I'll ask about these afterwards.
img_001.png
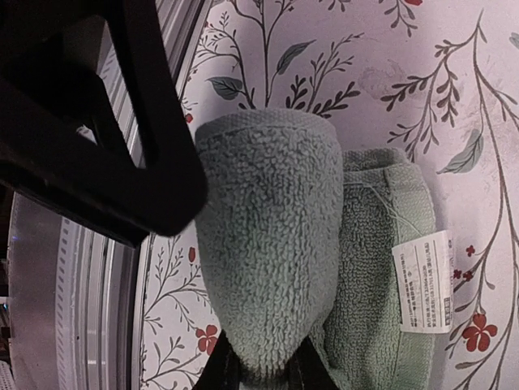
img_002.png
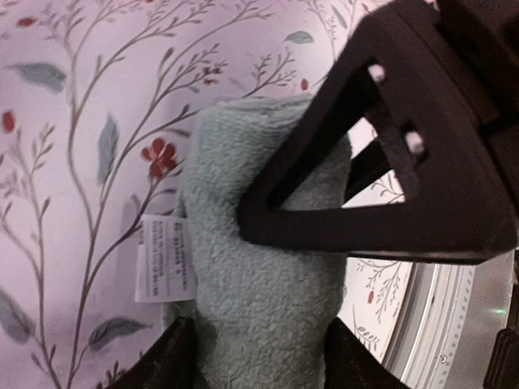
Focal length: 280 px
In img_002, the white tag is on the left.
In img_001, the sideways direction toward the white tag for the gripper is right.
